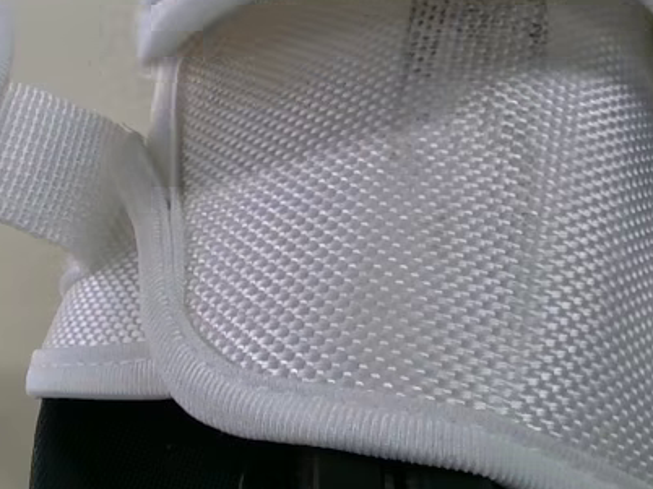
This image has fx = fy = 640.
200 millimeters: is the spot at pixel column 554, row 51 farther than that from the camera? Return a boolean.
False
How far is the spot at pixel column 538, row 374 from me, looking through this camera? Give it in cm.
Around 6.6 centimeters.
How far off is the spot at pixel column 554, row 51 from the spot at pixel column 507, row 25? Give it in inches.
Around 0.3 inches.
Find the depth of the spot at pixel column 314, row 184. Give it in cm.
Around 7.8 centimeters.
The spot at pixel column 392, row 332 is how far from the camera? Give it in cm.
Around 6.6 centimeters.
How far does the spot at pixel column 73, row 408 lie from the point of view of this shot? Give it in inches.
Around 3.8 inches.
